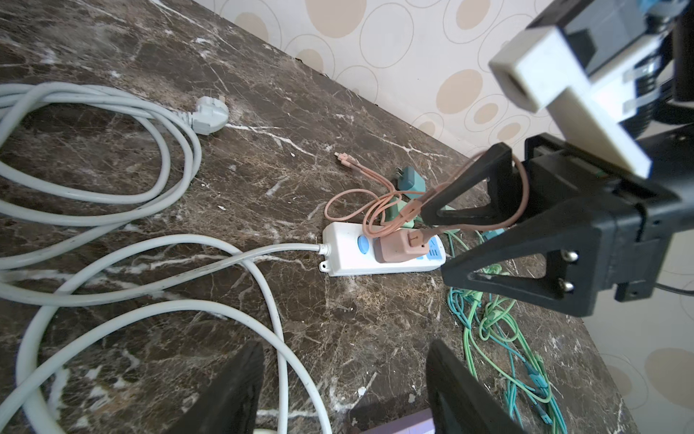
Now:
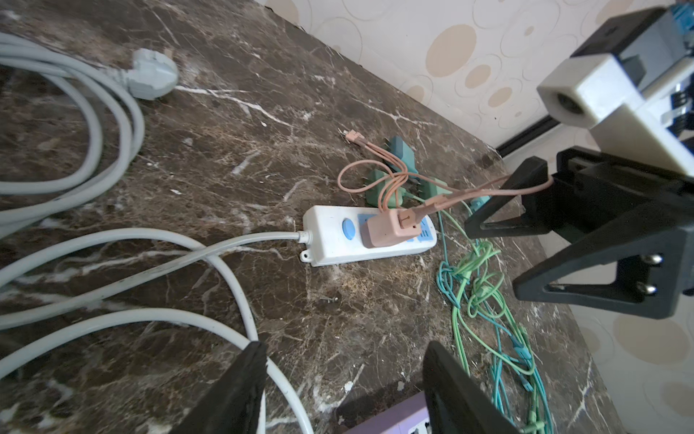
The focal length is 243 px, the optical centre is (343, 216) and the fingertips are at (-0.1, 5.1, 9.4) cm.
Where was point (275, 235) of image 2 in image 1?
[298, 246]
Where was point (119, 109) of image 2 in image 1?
[185, 141]
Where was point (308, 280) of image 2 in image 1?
[326, 290]
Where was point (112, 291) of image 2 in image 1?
[170, 283]
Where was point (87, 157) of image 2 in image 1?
[159, 178]
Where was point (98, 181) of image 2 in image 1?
[166, 197]
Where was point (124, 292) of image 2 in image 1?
[179, 285]
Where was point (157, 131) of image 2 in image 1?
[209, 159]
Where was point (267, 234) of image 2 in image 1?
[291, 245]
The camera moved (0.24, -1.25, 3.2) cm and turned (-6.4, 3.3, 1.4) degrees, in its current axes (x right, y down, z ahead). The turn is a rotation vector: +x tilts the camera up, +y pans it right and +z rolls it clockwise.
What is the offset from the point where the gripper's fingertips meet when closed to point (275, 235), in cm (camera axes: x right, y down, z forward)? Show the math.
In image 1: (298, 246)
Lens distortion: small, but non-square pixels can throw off triangulation
Depth ≈ 21.9 cm
Right of the camera = (x - centre x) * depth / focal length = (275 - 343) * 21.9 / 243 = -6.1 cm
Down from the camera = (y - centre y) * depth / focal length = (235 - 216) * 21.9 / 243 = 1.7 cm
Offset = (right, down, depth) - fingertips = (-6.1, 1.7, 21.9) - (-0.1, 5.1, 9.4) = (-6.0, -3.4, 12.5) cm
Between the fingers? no
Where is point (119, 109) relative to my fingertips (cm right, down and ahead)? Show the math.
In image 1: (185, 141)
Lens distortion: small
Without the rotation = (185, 141) rotated by (6.4, -3.3, -1.4) degrees = (155, 111)
Shift in x = 155 - 119 = 36 px
Pixels from centre = 155 - 343 = -188 px
Depth = (focal length * move right - pixels from centre * move ahead) / shift = (243 * 0.24 - (-188) * 3.2) / 36 = (58.32 - (-601.6)) / 36 = 659.92 / 36 = 18.3 cm
Right of the camera ≈ -16.9 cm
Down from the camera ≈ -7.6 cm
Offset = (right, down, depth) - fingertips = (-16.9, -7.6, 18.3) - (-0.1, 5.1, 9.4) = (-16.8, -12.7, 8.9) cm
Between the fingers? no
